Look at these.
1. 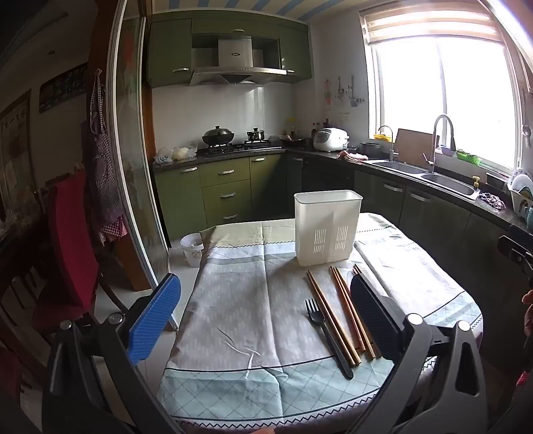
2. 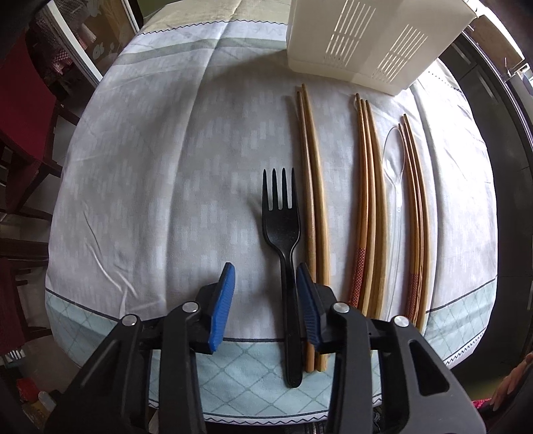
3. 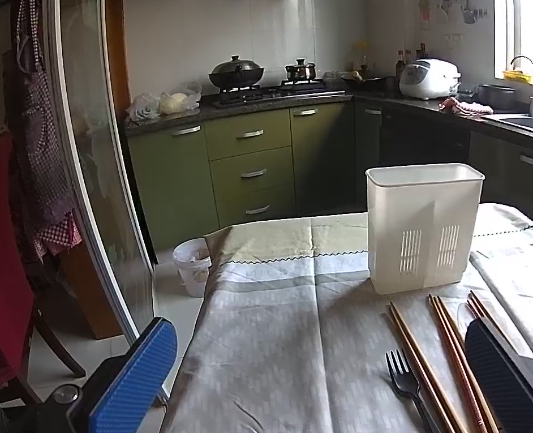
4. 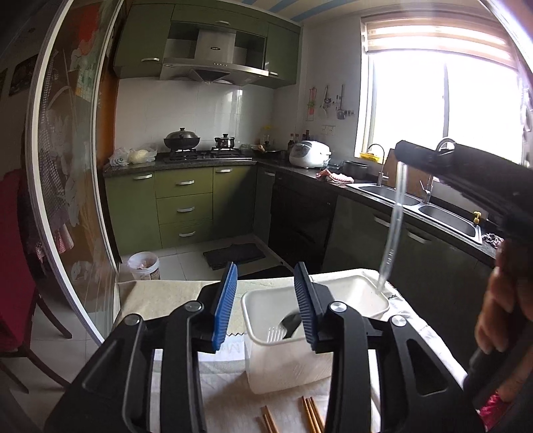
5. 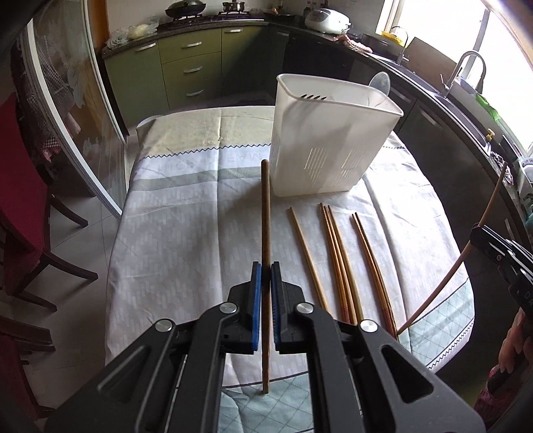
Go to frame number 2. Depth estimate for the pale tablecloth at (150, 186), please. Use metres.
0.14
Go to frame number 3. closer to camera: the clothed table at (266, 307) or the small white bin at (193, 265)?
clothed table
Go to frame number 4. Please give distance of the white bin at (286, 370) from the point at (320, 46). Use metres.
2.38
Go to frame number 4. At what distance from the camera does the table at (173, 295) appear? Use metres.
0.36
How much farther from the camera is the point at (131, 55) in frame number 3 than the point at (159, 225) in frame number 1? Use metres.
0.41
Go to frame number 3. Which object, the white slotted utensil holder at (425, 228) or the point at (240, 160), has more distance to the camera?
point at (240, 160)
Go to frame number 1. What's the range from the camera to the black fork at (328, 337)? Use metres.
0.28
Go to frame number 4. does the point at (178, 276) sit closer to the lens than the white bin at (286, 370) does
No
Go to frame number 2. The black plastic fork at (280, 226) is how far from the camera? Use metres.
0.14
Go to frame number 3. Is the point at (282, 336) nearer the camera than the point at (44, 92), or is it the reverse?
point at (282, 336)
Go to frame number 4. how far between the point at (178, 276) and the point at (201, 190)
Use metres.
0.70
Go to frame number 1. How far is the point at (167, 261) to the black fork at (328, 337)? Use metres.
1.56
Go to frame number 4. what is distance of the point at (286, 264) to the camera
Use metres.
1.62
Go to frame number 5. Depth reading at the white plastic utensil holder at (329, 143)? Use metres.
0.21
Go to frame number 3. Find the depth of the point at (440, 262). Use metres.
0.42
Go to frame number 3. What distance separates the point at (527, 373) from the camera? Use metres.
0.06
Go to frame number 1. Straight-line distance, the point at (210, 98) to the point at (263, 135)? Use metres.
0.74
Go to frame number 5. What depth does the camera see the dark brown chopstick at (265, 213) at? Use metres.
0.14
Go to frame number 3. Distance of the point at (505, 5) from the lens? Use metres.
1.30
